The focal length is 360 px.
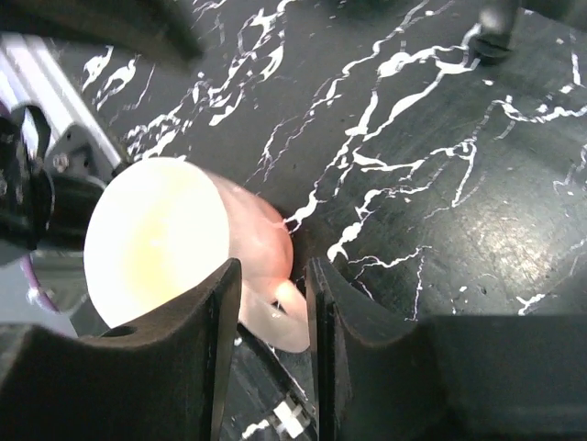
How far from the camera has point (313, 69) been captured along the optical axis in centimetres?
25.2

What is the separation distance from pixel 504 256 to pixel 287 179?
13.8cm

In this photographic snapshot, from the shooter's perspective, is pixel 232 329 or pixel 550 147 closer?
pixel 232 329

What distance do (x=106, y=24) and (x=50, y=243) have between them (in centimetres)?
20.6

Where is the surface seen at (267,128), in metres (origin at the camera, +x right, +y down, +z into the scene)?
(-0.019, -0.069, 0.259)

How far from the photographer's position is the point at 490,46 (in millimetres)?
208

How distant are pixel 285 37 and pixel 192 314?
241 mm

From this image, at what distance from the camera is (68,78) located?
1.173 feet

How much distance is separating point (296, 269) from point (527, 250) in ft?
0.430

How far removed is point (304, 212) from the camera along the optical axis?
239mm

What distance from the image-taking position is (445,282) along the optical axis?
0.201m

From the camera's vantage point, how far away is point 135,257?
194mm

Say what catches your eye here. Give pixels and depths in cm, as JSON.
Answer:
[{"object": "peach-pink mug", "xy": [156, 239], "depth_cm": 20.0}]

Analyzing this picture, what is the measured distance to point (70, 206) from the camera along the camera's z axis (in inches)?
10.02

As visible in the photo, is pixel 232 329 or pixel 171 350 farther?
pixel 232 329

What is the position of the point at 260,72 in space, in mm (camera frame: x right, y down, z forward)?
(-26, -113, 269)

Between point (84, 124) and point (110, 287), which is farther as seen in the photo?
point (84, 124)

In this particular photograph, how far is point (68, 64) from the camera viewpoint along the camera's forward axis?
0.360m
